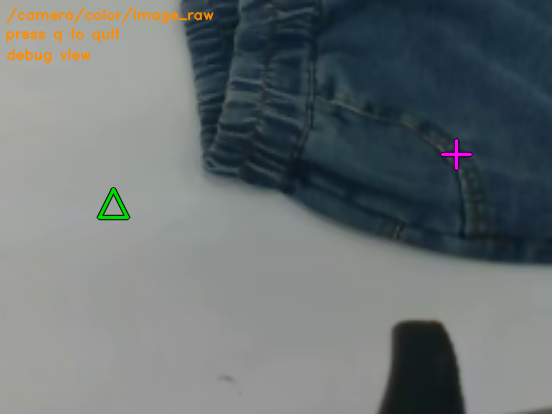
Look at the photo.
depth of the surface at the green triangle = 45.7 cm
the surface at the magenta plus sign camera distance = 44.4 cm
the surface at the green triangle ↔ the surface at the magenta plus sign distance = 16.9 cm
